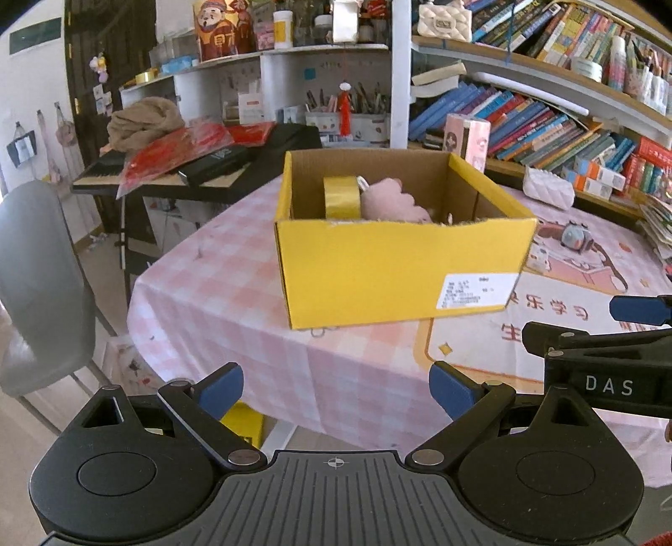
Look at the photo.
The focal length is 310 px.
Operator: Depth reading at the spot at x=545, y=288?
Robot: 349 millimetres
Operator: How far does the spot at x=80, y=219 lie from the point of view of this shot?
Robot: 1812 millimetres
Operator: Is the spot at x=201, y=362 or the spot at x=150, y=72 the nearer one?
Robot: The spot at x=201, y=362
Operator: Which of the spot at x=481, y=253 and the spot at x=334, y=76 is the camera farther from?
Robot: The spot at x=334, y=76
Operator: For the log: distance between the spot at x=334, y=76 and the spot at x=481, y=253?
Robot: 931 millimetres
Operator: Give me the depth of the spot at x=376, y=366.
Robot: 269 millimetres
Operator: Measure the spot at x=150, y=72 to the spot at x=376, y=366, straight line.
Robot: 1329 millimetres
